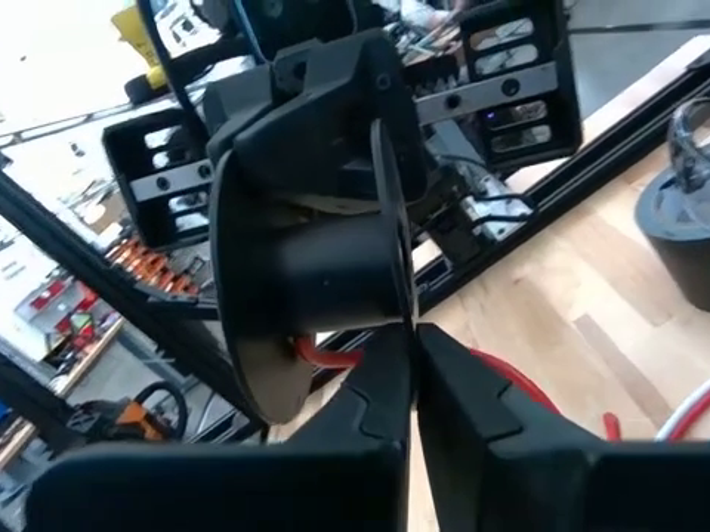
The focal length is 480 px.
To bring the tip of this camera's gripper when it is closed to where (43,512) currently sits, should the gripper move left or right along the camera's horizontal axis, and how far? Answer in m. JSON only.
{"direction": "left", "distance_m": 0.035}

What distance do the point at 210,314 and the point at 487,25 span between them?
511 millimetres

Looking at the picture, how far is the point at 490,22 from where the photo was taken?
6.48 inches

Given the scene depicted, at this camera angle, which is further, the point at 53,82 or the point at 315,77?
the point at 53,82

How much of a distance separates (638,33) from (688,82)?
3.046 metres

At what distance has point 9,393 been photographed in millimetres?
684

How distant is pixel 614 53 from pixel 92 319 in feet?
13.100

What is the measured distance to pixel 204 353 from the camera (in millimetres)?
633

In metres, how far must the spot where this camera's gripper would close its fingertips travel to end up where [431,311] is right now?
0.493

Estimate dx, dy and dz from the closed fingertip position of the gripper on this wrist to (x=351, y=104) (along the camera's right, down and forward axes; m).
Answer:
(-0.013, -0.068, 0.039)

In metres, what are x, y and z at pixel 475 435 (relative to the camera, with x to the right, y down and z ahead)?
(0.016, 0.022, 0.063)

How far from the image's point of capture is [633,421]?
12.14 inches

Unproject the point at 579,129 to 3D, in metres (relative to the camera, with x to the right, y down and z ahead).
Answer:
(0.078, -0.048, 0.165)

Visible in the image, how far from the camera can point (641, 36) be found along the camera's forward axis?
2.845m

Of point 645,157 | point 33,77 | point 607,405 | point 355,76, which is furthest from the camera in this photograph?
point 33,77

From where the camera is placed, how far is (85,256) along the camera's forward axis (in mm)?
575

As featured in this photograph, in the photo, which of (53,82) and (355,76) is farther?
(53,82)

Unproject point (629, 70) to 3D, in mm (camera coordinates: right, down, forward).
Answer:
(1537, -1096, 2618)

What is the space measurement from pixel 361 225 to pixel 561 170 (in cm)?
52.8

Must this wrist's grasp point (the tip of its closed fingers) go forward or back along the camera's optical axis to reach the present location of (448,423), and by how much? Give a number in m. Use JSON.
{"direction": "back", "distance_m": 0.035}

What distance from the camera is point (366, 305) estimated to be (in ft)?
0.396

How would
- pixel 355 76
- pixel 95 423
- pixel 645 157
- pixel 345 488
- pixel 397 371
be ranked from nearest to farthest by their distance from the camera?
pixel 345 488
pixel 397 371
pixel 355 76
pixel 645 157
pixel 95 423

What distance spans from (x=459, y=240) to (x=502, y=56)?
406 mm

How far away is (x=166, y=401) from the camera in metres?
3.318

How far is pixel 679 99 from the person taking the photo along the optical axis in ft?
1.728

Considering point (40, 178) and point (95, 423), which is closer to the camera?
point (95, 423)

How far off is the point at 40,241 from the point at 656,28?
11.183ft
